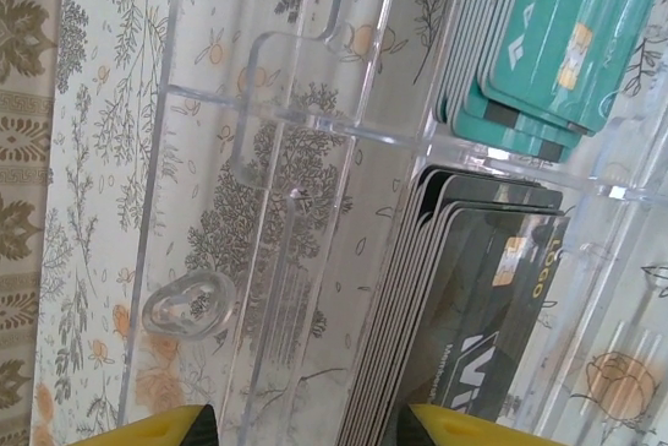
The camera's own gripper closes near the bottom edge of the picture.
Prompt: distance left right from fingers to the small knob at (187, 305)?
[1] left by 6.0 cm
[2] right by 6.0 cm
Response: 1

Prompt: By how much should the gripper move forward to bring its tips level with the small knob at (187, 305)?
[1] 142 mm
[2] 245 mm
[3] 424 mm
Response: 1

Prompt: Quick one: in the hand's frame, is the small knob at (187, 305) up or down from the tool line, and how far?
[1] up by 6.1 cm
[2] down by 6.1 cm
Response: 2

